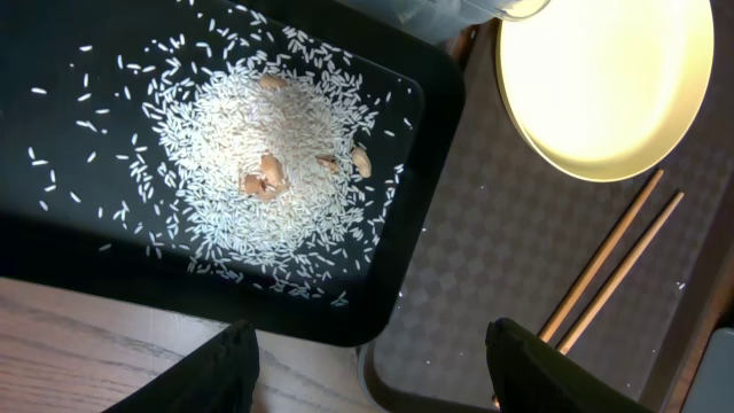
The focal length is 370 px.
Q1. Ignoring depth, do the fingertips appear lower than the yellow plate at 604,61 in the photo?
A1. yes

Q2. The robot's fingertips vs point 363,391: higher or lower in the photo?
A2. higher

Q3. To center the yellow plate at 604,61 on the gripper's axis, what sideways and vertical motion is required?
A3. right by 18 centimetres / up by 5 centimetres

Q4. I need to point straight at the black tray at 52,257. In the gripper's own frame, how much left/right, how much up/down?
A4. left by 18 centimetres / down by 4 centimetres

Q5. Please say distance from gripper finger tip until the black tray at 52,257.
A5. 21 centimetres

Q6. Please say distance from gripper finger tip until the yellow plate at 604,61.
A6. 30 centimetres

